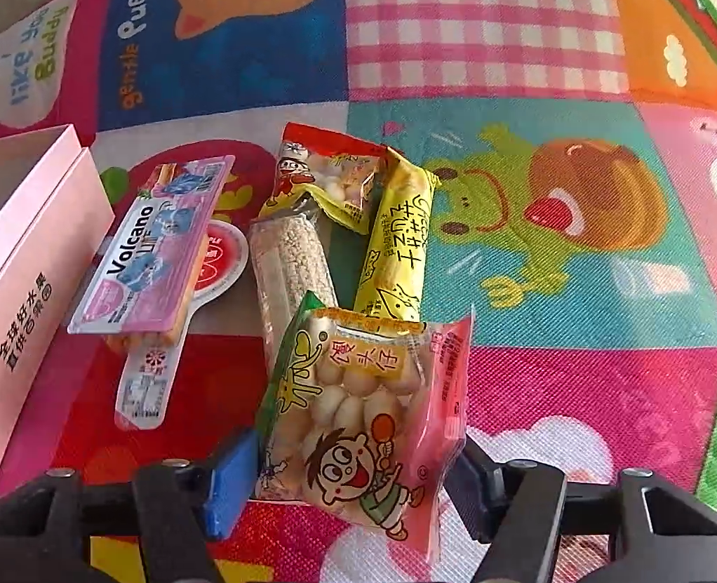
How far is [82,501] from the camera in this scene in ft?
0.254

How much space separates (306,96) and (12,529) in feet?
1.066

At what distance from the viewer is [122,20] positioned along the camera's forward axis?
0.350m

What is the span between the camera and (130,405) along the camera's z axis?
183mm

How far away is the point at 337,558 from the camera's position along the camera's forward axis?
152 millimetres

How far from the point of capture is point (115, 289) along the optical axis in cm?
18.6

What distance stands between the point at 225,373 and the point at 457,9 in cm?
28.4

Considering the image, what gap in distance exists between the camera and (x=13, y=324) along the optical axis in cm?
18.3

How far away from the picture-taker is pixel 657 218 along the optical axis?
251 millimetres

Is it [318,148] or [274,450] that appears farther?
[318,148]

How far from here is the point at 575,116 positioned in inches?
12.01

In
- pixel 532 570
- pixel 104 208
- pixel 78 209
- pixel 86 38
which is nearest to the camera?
pixel 532 570

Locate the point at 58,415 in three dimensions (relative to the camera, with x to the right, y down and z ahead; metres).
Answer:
(-0.128, 0.052, 0.192)

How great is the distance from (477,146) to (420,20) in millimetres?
106

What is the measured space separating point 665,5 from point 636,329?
0.273 metres

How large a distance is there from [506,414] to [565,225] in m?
0.118

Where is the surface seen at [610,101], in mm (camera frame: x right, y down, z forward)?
(172, -132, 313)

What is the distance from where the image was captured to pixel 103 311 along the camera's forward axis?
6.99 inches

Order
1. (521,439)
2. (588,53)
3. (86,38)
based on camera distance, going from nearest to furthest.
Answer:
(521,439) → (588,53) → (86,38)

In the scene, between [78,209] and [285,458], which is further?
[78,209]

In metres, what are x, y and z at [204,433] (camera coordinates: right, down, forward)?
(-0.058, 0.053, 0.186)

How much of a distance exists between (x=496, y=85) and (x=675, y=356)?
214 mm
